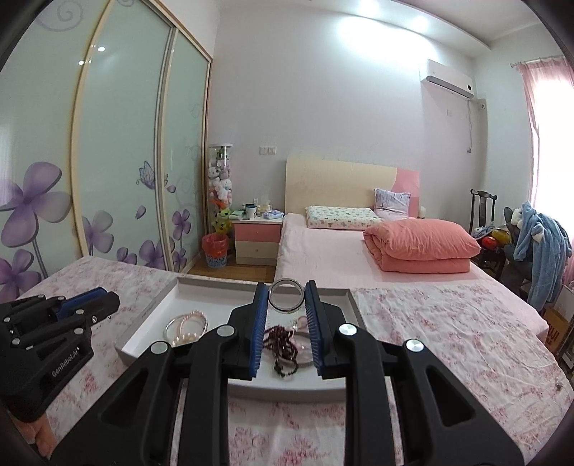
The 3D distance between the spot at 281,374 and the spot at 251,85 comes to 2516 millimetres.
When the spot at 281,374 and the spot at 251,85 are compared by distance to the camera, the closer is the spot at 281,374.
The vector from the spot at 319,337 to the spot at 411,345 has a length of 36 millimetres.
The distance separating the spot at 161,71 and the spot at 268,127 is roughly 1248 millimetres.
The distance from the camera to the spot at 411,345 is 64 millimetres.
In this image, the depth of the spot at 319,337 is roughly 77 millimetres.
